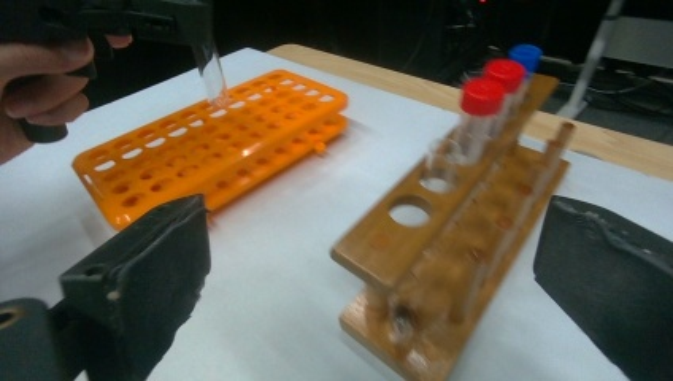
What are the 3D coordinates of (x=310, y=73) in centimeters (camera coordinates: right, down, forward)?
(-3.9, -17.6, 52.4)

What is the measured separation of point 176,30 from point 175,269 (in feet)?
0.582

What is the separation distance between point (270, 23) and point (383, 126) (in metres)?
1.289

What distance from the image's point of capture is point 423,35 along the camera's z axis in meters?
1.476

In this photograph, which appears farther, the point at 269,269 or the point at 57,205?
the point at 57,205

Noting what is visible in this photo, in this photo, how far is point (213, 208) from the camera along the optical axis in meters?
0.295

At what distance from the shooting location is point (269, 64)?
0.563m

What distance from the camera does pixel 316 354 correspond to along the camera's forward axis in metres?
0.212

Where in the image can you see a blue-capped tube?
[526, 59]

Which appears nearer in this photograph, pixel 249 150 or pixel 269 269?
pixel 269 269

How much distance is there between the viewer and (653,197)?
28.5cm

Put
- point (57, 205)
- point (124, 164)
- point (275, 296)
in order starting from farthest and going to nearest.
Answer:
1. point (57, 205)
2. point (124, 164)
3. point (275, 296)

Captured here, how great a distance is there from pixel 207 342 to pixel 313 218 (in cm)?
12.4

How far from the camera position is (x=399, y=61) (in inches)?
62.16

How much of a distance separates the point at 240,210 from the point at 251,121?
8.8 cm

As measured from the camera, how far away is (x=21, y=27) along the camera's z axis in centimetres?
16.9

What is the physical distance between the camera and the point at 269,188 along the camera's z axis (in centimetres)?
33.3

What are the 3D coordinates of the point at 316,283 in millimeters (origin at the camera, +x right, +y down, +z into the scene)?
(-14, 68, 250)
